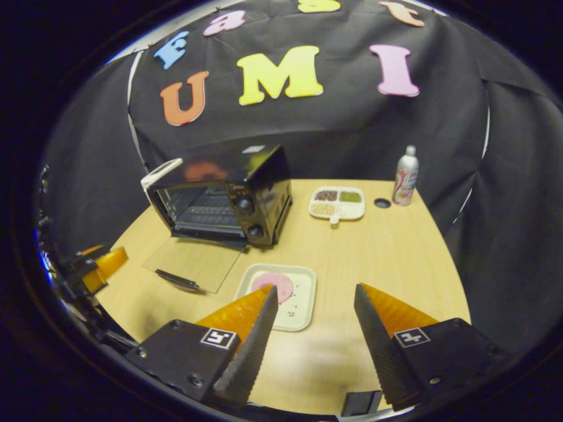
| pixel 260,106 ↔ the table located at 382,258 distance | 72 centimetres |
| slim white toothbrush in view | no |
